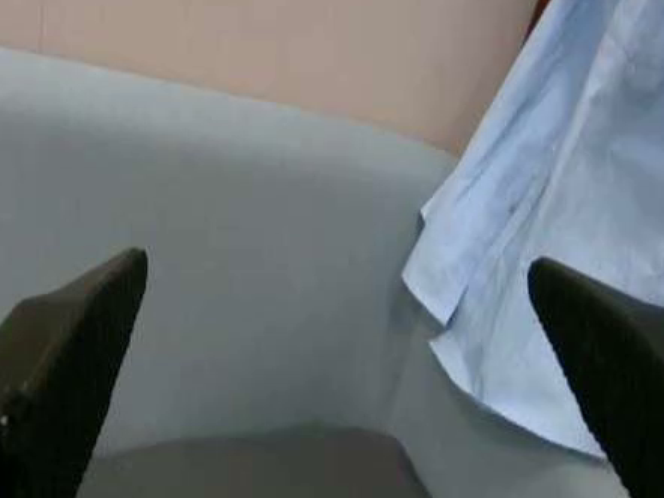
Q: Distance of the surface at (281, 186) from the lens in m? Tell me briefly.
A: 0.649 m, roughly.
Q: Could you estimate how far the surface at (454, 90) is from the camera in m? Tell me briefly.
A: Close to 0.832 m.
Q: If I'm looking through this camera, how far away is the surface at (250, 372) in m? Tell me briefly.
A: Close to 0.721 m.
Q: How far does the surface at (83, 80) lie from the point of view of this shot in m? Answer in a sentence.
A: I'd say 0.519 m.
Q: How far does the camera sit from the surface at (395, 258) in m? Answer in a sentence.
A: It's 0.762 m away.
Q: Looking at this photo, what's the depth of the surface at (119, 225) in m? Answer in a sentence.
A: I'd say 0.572 m.
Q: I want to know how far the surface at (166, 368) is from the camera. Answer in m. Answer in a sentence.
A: Its depth is about 0.661 m.
